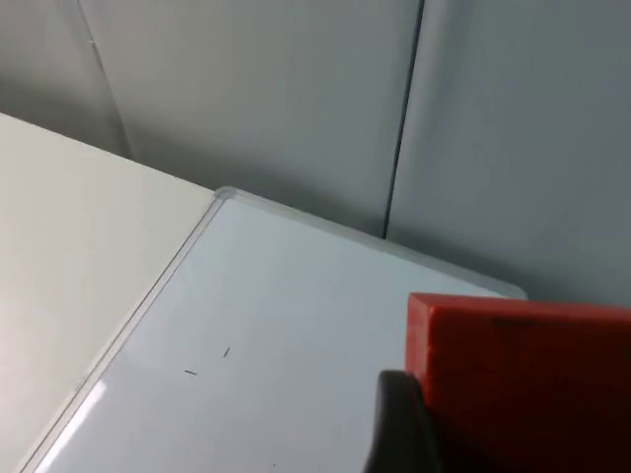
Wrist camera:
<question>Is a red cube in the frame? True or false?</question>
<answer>True</answer>
